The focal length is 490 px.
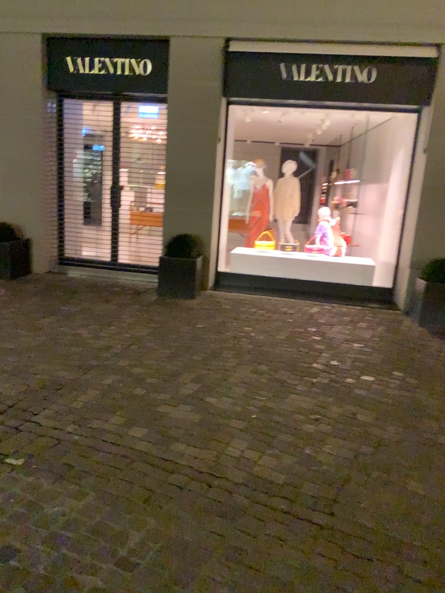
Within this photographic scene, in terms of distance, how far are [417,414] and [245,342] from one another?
1.66 metres

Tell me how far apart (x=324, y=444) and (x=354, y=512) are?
0.59 m

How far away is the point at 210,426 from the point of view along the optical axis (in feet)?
9.70

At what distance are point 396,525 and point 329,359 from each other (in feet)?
6.81

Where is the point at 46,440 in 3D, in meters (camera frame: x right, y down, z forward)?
(-0.95, 0.82, 2.68)

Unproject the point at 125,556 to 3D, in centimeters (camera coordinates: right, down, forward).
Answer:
(-36, 100, 186)

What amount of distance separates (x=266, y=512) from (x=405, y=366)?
2362 mm

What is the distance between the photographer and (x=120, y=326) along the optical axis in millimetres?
4703

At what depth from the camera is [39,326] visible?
4.56m

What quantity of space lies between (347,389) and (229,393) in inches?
35.1

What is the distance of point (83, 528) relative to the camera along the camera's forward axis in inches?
78.6

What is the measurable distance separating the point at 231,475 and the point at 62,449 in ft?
2.96

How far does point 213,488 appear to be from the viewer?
2.35 meters

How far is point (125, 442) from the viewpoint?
107 inches

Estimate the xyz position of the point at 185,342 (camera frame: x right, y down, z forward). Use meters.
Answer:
(-0.32, 0.47, 4.37)

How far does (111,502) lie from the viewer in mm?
2176

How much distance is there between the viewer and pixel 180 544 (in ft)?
6.38

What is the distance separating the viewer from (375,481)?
2.50 metres
